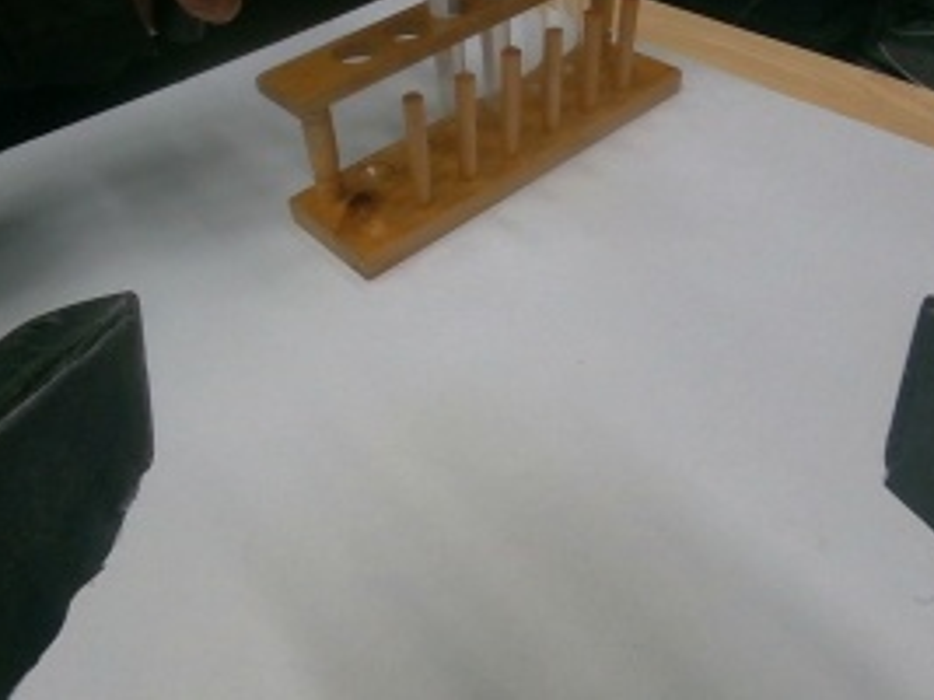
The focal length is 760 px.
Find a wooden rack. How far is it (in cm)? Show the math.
Pixel: (383, 204)
Edges: (443, 19), (518, 188)
Size in the image = sqrt((518 - 443)^2 + (188 - 19)^2) = 185 px
Physical size ≈ 9.3 cm
Depth = focal length * physical size / size in the image = 760 * 9.3 / 185 = 38.2 cm
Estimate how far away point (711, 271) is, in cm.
34.7
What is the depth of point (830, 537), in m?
0.250
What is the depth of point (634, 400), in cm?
29.8
